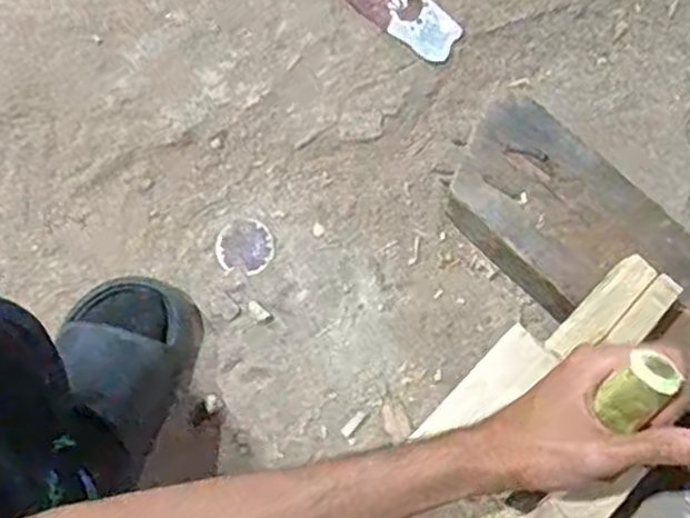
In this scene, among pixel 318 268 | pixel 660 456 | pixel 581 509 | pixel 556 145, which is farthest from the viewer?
pixel 318 268

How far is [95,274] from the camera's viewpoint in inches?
28.64

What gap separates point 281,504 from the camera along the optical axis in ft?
1.278

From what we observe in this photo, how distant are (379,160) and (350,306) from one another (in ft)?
0.472

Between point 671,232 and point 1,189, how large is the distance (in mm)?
615

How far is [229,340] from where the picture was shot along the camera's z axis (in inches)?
27.52

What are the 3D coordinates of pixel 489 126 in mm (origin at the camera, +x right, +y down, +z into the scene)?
(124, -114, 643)

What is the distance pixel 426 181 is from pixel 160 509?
430 mm

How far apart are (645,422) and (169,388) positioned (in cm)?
41.5

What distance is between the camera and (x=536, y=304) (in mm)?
682

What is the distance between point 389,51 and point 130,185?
0.282 metres

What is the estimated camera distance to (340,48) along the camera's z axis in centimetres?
74.5

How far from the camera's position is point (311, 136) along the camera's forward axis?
2.413 ft

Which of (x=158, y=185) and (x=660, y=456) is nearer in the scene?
(x=660, y=456)

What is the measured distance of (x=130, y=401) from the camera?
2.130ft

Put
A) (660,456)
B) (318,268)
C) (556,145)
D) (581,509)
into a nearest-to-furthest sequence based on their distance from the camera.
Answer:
(660,456)
(581,509)
(556,145)
(318,268)

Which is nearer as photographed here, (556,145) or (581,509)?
(581,509)

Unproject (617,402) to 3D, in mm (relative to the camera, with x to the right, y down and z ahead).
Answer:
(147, 78, 402)

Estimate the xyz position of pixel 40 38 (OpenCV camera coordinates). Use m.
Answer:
(-0.304, -0.221, 0.780)

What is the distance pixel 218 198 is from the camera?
0.733 meters

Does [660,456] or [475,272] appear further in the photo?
[475,272]

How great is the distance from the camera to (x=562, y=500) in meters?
0.523

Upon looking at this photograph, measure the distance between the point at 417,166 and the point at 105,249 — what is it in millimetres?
306
